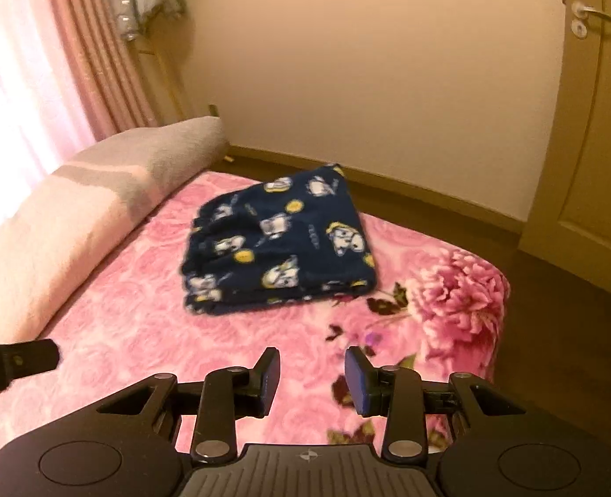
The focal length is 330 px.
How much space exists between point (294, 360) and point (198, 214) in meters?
0.342

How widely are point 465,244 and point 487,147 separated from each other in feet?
1.419

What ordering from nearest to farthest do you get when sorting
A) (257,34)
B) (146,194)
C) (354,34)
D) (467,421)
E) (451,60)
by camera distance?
(467,421)
(146,194)
(451,60)
(354,34)
(257,34)

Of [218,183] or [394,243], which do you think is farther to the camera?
[218,183]

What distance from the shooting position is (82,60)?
1.263m

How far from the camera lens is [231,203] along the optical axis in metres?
0.613

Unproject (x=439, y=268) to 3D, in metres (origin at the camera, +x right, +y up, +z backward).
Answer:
(0.220, -0.031, -0.508)

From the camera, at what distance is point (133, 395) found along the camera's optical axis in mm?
74

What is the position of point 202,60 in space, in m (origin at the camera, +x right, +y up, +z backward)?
(-0.623, 1.166, -1.704)

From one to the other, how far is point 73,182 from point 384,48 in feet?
4.098

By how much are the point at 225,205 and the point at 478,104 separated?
104.8 cm

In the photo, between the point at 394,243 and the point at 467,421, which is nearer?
the point at 467,421

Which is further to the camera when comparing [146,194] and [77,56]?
[77,56]

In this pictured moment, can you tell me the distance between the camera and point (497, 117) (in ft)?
3.415

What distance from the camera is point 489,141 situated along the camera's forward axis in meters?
1.132

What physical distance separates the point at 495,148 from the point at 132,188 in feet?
4.220

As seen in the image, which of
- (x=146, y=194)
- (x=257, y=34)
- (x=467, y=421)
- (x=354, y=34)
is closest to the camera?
(x=467, y=421)

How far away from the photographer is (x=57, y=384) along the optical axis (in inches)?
18.47

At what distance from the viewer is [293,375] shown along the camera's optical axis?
0.426m

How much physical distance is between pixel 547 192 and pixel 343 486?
1.321m

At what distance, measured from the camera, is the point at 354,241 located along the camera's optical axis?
0.507 meters

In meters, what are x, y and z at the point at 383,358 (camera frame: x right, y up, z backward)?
(0.106, -0.148, -0.417)

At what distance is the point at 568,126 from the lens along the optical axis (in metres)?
0.773
